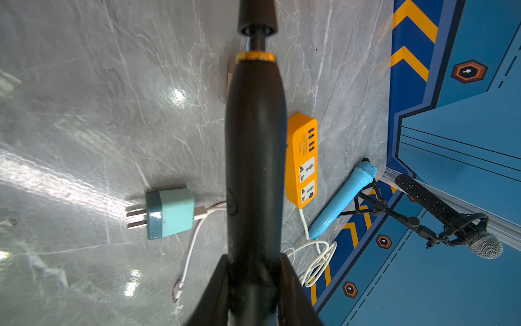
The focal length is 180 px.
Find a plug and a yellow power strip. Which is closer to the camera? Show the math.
Plug: at (171, 213), depth ≈ 18.3 cm
Yellow power strip: at (302, 126), depth ≈ 24.4 cm
Depths: 18.3 < 24.4
Answer: plug
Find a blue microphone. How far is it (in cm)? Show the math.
Pixel: (364, 172)
Endpoints: (309, 232), (373, 164)
Size in the image = √((373 - 309)² + (232 - 164)²) = 93 px
Actual size ≈ 22.8 cm
Depth = focal length × actual size / size in the image = 180 × 22.8 / 93 = 44.1 cm
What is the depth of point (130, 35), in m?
0.134
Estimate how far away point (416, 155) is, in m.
0.581
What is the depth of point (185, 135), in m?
0.188
